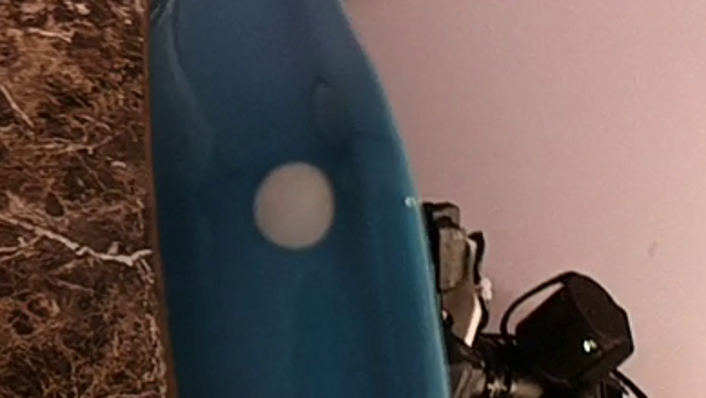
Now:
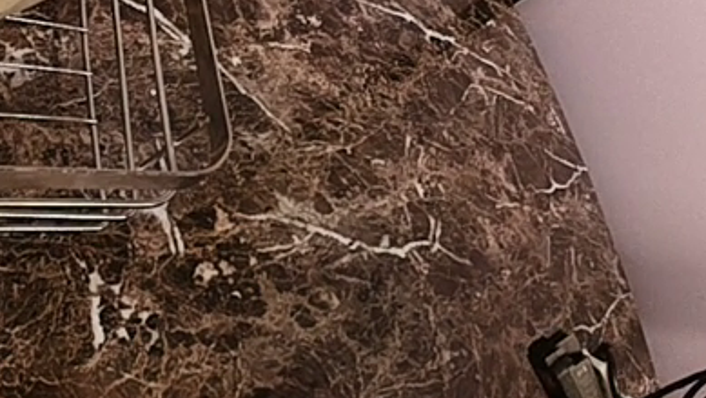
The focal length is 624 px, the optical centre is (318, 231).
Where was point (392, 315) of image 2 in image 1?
[112, 324]
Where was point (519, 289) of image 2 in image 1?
hidden
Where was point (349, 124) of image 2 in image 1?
[95, 122]
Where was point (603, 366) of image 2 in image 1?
moved
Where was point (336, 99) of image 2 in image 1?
[87, 94]
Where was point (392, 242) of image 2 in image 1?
[121, 249]
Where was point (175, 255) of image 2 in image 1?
out of view
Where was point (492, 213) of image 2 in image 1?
hidden
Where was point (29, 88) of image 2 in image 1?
out of view
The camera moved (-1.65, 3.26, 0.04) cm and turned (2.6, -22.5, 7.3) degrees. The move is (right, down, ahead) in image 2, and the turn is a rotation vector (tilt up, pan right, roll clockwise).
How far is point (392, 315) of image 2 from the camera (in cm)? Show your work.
Match in image 1: (112, 324)
Lens distortion: too large to triangulate
Depth by eye ≈ 42.9 cm
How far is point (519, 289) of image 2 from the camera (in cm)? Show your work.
Match in image 1: hidden, so can't triangulate
Depth by eye ≈ 55.2 cm
